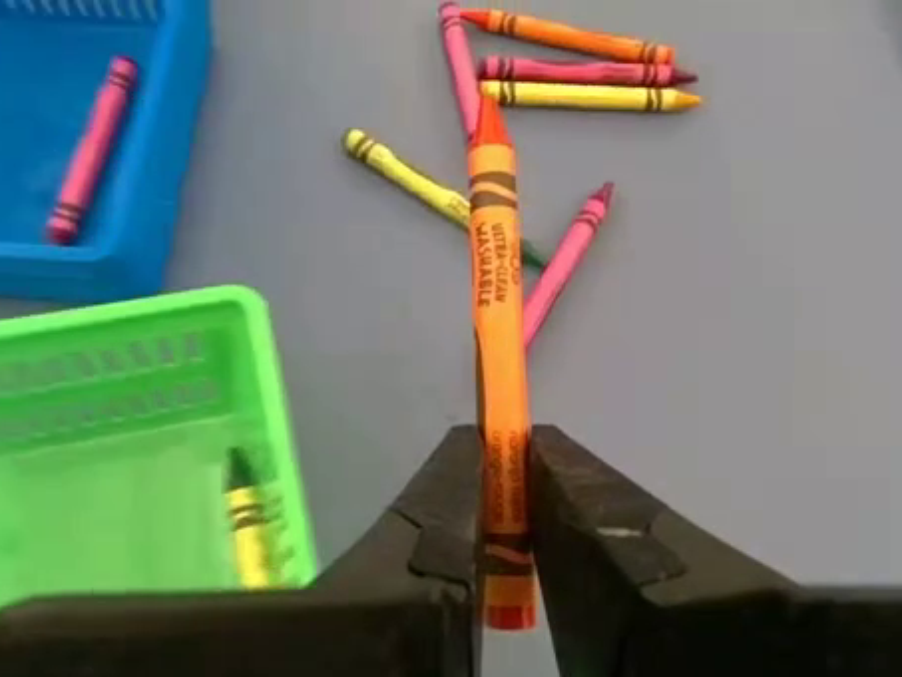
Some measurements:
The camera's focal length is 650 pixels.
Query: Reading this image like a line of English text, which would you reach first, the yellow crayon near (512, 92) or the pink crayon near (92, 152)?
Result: the pink crayon
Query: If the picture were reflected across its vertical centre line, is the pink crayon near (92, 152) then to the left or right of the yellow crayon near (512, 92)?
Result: right
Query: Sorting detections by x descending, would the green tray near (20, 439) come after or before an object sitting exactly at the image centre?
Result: after
